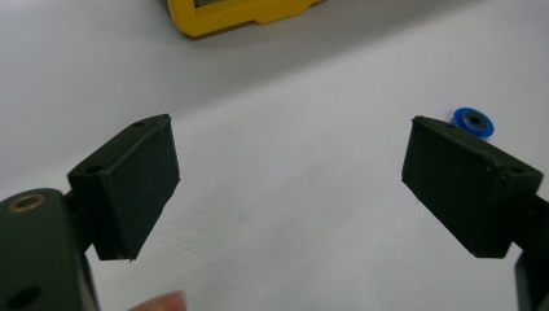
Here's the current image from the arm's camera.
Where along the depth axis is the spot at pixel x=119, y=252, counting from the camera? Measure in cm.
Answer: The distance from the camera to the spot at pixel x=119, y=252 is 7.3 cm.
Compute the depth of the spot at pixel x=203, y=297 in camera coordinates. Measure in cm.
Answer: Looking through the camera, the spot at pixel x=203, y=297 is about 14.2 cm away.
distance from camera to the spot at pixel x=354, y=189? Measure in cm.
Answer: From the lens, the spot at pixel x=354, y=189 is about 18.2 cm away.
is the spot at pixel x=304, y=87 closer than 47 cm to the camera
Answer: yes
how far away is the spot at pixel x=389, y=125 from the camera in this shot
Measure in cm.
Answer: Looking through the camera, the spot at pixel x=389, y=125 is about 21.3 cm away.
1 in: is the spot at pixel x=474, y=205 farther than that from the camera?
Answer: yes
